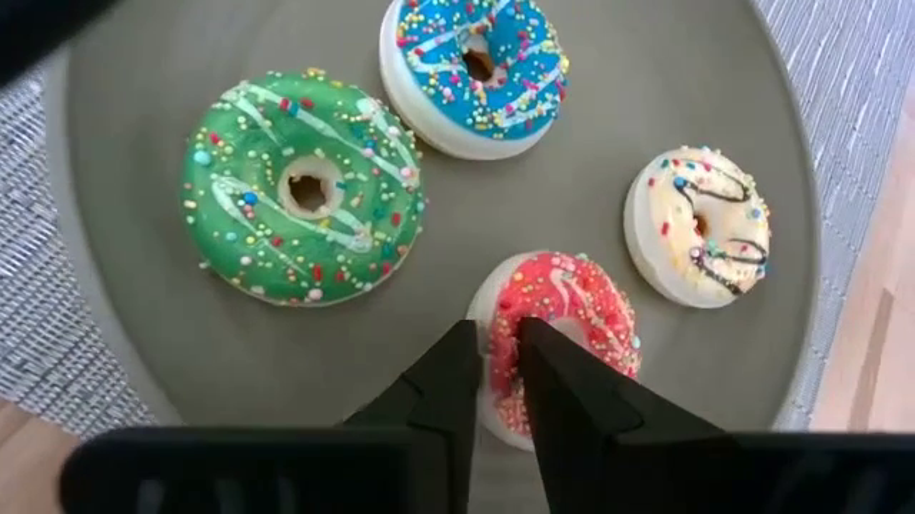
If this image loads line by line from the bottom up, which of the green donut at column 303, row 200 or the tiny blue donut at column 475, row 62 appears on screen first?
the green donut
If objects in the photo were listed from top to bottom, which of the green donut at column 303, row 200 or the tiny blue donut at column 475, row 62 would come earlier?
the tiny blue donut
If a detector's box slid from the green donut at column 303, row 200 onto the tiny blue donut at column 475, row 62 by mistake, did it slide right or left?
right
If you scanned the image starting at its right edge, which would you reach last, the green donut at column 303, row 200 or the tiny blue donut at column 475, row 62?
the green donut
